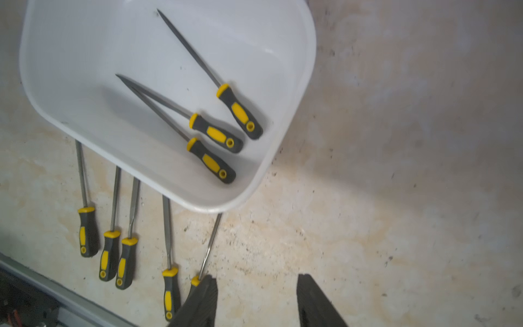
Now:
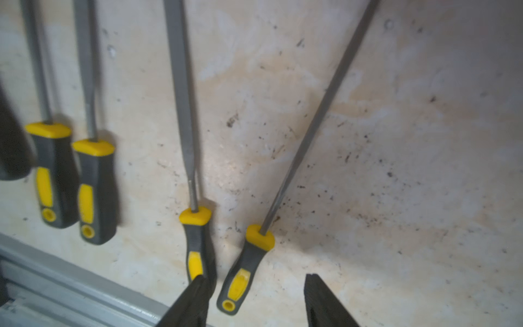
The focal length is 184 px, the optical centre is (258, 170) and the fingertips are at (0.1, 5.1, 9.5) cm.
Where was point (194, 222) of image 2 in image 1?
[169, 275]
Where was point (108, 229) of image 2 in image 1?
[128, 281]
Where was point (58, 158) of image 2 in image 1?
[113, 246]
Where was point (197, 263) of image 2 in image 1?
[169, 299]
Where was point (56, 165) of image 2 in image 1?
[111, 250]
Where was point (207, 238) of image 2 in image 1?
[175, 283]
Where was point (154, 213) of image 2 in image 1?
[151, 272]
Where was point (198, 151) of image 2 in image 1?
[172, 241]
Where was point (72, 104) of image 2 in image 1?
[123, 222]
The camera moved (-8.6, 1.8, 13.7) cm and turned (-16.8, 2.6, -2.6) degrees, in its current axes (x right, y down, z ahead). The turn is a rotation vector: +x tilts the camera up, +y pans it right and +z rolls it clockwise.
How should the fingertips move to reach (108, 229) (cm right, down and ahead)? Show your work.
In image 1: (128, 281)
Lens distortion: small, but non-square pixels can throw off triangulation
Depth ≈ 10.9 cm
Right of the camera ≈ -8.9 cm
Down from the camera ≈ 3.3 cm
From the fingertips = (right, down, depth) - fingertips = (-8.9, 3.3, 10.9) - (0.1, 5.1, 9.5) = (-9.0, -1.8, 1.4) cm
If I closed now, would that point be between the fingertips? no
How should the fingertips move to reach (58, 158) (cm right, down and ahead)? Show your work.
In image 1: (113, 246)
Lens distortion: small
Without the rotation = (113, 246) rotated by (16.8, -2.6, 2.6) degrees = (108, 183)
Disparity in x = 108 - 58 = 50 px
Pixels from centre = 108 - 258 = -150 px
Depth = (focal length · move right - pixels from centre · move ahead) / disparity = (184 · (-8.6) - (-150) · 13.7) / 50 = (-1582.4 - (-2055)) / 50 = 472.6 / 50 = 9.5 cm
Right of the camera = (x - centre x) · depth / focal length = (58 - 258) · 9.5 / 184 = -10.3 cm
Down from the camera = (y - centre y) · depth / focal length = (158 - 170) · 9.5 / 184 = -0.6 cm
From the fingertips = (right, down, depth) - fingertips = (-10.3, -0.6, 9.5) - (0.1, 5.1, 9.5) = (-10.4, -5.7, 0.0) cm
If I closed now, would that point be between the fingertips? no
